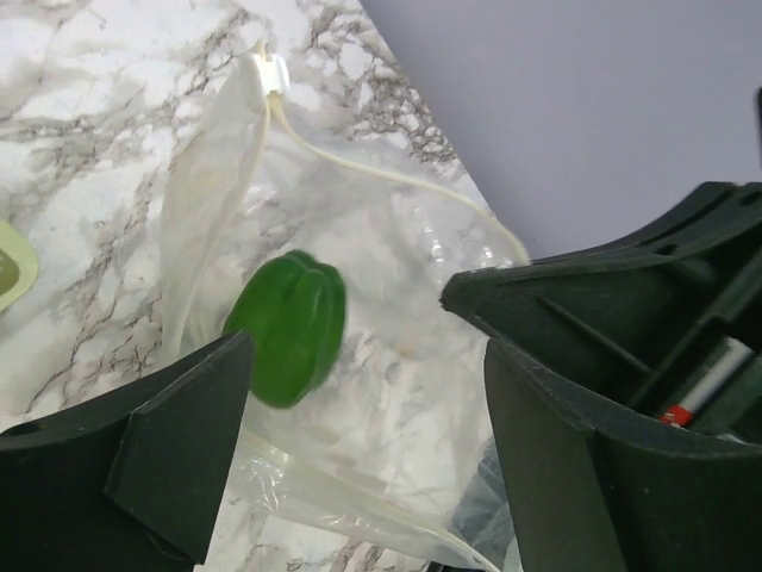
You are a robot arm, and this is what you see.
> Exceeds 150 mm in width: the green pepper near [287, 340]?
No.
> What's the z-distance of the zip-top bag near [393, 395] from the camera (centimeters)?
About 46.4 cm.
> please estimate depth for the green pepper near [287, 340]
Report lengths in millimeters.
About 268 mm.
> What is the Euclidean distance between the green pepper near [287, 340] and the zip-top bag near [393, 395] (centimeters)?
About 22.0 cm.
